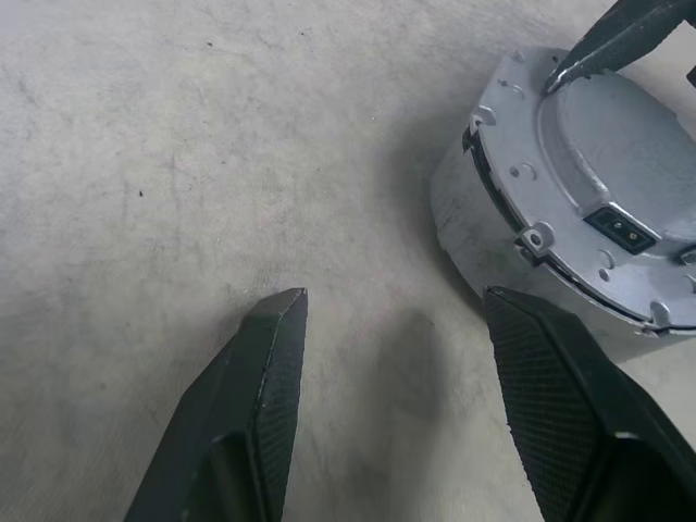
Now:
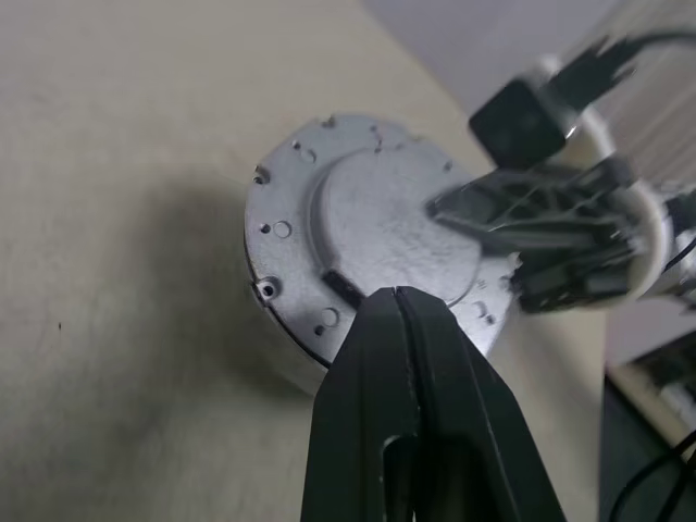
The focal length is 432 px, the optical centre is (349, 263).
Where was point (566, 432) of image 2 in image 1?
out of view
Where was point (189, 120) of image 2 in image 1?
out of view
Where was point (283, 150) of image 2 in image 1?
moved
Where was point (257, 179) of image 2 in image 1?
moved
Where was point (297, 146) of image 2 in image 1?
moved
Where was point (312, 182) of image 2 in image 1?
moved
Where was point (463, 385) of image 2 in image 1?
on the gripper
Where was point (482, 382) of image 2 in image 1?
on the gripper
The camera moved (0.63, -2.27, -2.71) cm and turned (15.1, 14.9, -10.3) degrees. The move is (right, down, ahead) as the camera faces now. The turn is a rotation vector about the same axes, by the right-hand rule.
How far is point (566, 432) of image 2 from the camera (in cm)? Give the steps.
Match in image 1: out of view, so can't triangulate
Depth by eye ≈ 26.4 cm
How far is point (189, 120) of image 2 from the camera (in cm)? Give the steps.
Match in image 1: out of view, so can't triangulate
Depth by eye ≈ 23.7 cm
